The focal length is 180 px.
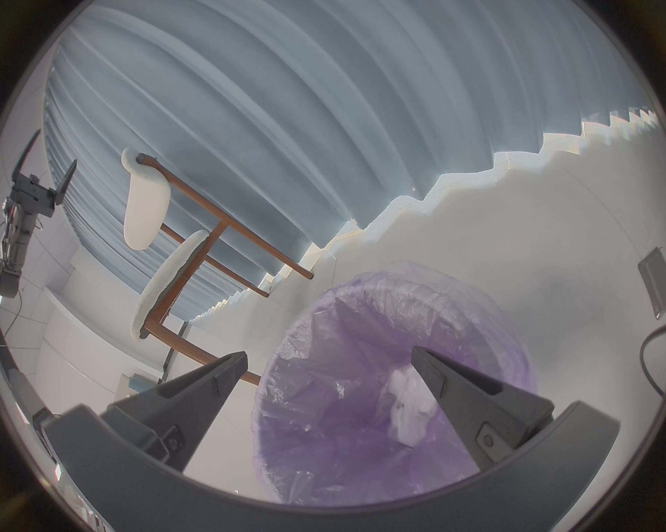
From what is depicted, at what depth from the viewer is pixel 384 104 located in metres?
0.34

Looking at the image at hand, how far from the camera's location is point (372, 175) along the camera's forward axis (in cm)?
53.9

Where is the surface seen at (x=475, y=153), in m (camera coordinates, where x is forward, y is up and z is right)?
(0.360, 0.309, 0.394)

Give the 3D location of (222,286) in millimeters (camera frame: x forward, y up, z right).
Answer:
(1186, -149, -796)

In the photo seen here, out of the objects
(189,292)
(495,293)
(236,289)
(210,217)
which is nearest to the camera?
(495,293)

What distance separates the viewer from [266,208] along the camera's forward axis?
0.68 metres

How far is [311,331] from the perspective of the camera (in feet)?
0.65

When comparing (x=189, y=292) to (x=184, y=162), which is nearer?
(x=184, y=162)

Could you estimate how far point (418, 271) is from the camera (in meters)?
0.41

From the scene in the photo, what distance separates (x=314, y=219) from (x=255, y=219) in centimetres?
24.2

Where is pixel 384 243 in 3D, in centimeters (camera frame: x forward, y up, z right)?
(55.1, 7.1, 16.3)

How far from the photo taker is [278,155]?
52.3cm

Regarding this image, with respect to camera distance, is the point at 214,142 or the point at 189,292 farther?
the point at 189,292

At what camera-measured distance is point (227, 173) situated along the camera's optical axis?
569 millimetres

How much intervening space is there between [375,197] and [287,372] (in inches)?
21.97

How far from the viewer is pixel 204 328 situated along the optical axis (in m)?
1.57

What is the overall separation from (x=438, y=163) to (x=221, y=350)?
1403 mm

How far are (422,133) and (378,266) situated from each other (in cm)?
41.6

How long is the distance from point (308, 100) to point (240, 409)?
104.6 cm

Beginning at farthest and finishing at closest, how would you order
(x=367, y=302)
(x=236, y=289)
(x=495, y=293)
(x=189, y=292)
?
(x=189, y=292), (x=236, y=289), (x=495, y=293), (x=367, y=302)

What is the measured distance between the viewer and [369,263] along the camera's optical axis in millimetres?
539

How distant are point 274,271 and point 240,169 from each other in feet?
1.76

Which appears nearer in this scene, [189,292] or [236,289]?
[236,289]
